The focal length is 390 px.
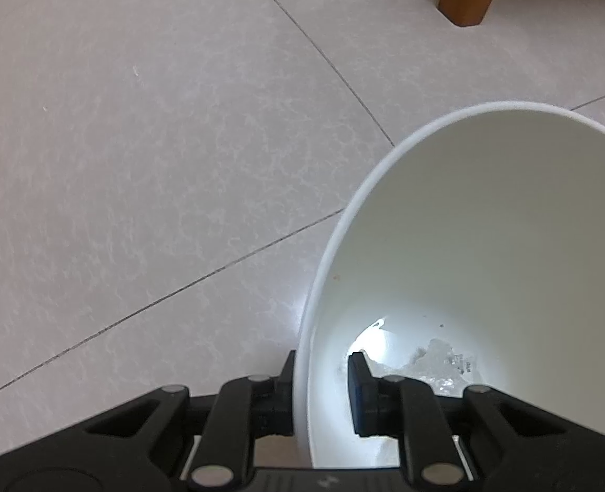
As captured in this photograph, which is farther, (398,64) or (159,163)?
(398,64)

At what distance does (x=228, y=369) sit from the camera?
37.8 centimetres

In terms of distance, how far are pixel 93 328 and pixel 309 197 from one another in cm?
28.7

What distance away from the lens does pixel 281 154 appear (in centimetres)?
47.4

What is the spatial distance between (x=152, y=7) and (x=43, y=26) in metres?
0.258

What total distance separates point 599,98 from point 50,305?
3.095 feet

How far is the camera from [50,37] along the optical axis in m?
0.569

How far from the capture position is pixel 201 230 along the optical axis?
1.422ft

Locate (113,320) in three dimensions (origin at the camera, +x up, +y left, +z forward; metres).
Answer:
(-0.078, 0.208, 0.392)

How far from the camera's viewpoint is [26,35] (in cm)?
57.7

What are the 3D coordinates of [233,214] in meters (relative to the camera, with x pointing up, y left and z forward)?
(0.036, 0.078, 0.442)

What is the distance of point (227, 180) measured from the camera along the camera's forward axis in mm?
458

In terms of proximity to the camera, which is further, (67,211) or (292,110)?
(292,110)

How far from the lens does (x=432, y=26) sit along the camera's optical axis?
581 millimetres

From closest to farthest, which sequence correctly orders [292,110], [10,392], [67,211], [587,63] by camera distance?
[10,392] → [67,211] → [292,110] → [587,63]

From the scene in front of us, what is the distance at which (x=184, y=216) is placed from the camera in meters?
0.439

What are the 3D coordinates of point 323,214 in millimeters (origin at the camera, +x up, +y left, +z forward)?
(35, -24, 447)

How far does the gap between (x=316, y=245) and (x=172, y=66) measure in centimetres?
35.8

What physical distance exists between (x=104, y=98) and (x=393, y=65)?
1.418 feet

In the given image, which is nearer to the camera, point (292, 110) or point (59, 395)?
point (59, 395)

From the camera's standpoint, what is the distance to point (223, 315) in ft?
1.305

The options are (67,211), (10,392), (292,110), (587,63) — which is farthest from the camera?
(587,63)

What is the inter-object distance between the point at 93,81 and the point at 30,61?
0.664 feet
